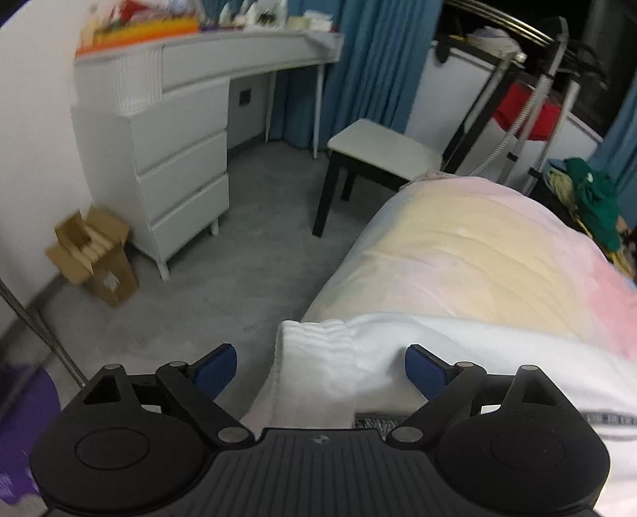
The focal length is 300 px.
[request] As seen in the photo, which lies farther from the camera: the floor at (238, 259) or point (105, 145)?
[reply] the floor at (238, 259)
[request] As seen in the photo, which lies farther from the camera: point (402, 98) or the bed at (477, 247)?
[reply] point (402, 98)
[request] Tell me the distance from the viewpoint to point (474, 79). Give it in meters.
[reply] 1.172 meters
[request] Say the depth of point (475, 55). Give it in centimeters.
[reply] 108.4 centimeters
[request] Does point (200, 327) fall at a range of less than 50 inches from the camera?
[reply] yes
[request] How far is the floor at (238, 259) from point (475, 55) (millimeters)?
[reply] 1576 millimeters
